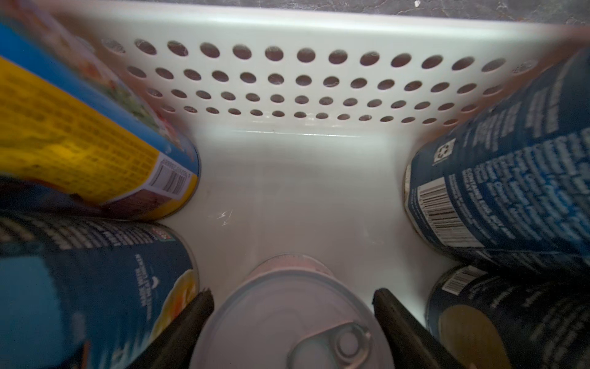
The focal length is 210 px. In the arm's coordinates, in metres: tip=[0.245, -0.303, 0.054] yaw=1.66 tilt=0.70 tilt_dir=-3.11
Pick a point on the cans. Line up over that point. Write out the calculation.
Cans: at (80, 134)
Going straight down, the gripper lands at: (293, 300)
Gap right in the image ≈ -0.067 m
Gap up in the image ≈ 0.056 m
Image right, in the arm's axes = (cos(yaw), sin(yaw)) = (cos(1.66), sin(1.66)) = (-0.089, 0.996)
Image up, in the arm's axes = (-sin(yaw), cos(yaw)) = (-0.996, -0.089)
Move = gap right * image right + gap up * image up = -0.067 * (-0.089, 0.996) + 0.056 * (-0.996, -0.089) = (-0.050, -0.072) m
Goal = tip + move = (0.245, -0.303) + (-0.050, -0.072) = (0.195, -0.375) m
Distance to move = sqrt((-0.050)^2 + (-0.072)^2) = 0.088 m
Lined up to begin with (within 0.02 m)? 0.088 >= 0.02, so no
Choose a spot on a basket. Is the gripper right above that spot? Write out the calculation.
Basket: at (287, 28)
Going straight down, the gripper lands at: (293, 300)
Gap right in the image ≈ -0.003 m
Gap up in the image ≈ 0.105 m
Image right, in the arm's axes = (cos(yaw), sin(yaw)) = (cos(1.66), sin(1.66)) = (-0.089, 0.996)
Image up, in the arm's axes = (-sin(yaw), cos(yaw)) = (-0.996, -0.089)
Move = gap right * image right + gap up * image up = -0.003 * (-0.089, 0.996) + 0.105 * (-0.996, -0.089) = (-0.104, -0.012) m
Goal = tip + move = (0.245, -0.303) + (-0.104, -0.012) = (0.141, -0.315) m
Distance to move = sqrt((-0.104)^2 + (-0.012)^2) = 0.105 m
Lined up (within 0.02 m)? 0.105 >= 0.02, so no
